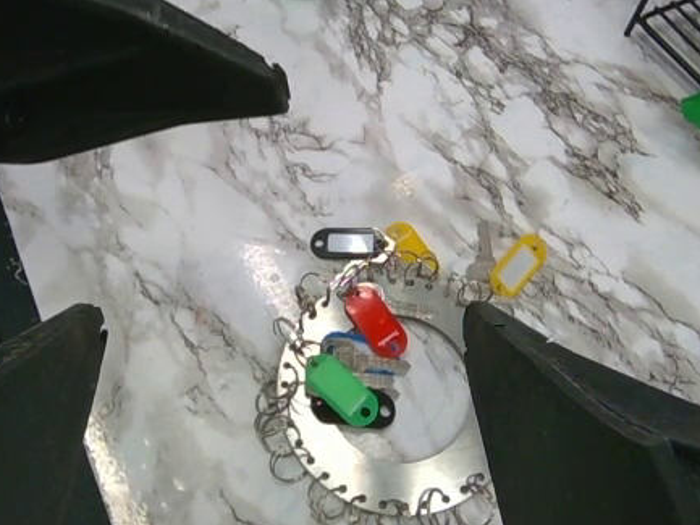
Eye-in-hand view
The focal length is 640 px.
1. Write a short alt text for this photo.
A metal ring holding keys with colourful plastic tags lies on a marbled surface, framed by dark gripper fingers.
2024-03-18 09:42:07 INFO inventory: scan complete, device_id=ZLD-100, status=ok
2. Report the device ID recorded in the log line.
The device ID in the log line is ZLD-100.
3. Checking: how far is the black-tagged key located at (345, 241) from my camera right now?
~42.1 centimeters
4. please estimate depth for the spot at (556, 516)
~9.9 centimeters
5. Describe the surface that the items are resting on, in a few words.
A white, grey-veined marble-look surface
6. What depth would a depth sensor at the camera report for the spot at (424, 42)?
~50.4 centimeters
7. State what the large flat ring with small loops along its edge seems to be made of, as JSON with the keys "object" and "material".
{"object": "large flat ring", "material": "metal"}
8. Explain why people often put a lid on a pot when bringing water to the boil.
A lid traps heat and steam, so the water boils faster and less energy is used.
